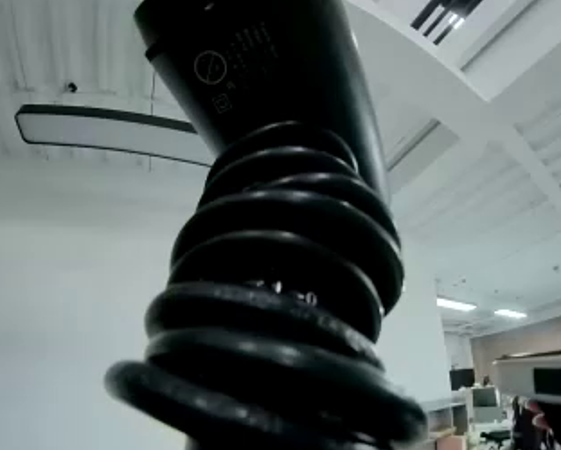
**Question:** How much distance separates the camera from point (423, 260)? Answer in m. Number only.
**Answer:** 2.55

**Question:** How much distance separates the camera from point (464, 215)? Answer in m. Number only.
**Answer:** 2.30

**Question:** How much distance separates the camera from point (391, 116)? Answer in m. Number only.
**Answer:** 1.54

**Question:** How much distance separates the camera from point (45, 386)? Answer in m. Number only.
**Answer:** 0.88

